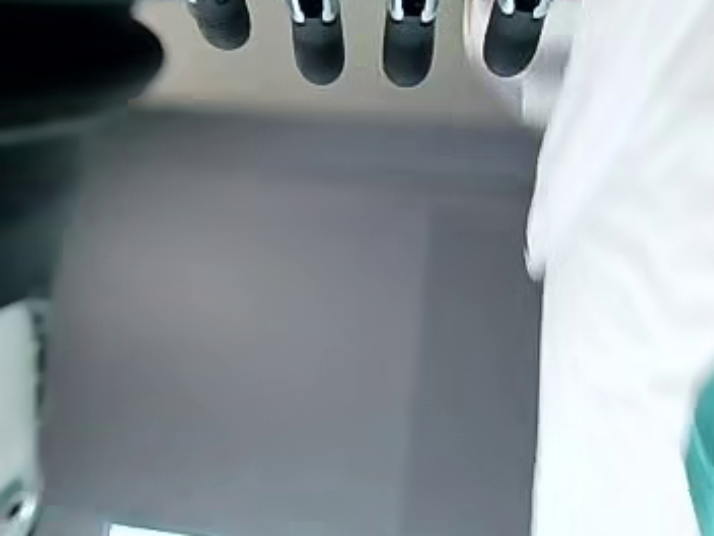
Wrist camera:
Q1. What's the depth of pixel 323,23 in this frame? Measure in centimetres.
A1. 15.2

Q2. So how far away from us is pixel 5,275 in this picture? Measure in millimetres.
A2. 69

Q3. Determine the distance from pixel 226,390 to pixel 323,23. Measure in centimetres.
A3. 113.0

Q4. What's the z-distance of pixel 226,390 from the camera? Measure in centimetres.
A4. 121.3

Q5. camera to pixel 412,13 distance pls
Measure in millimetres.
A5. 152

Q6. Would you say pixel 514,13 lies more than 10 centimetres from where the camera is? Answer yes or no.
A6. Yes.

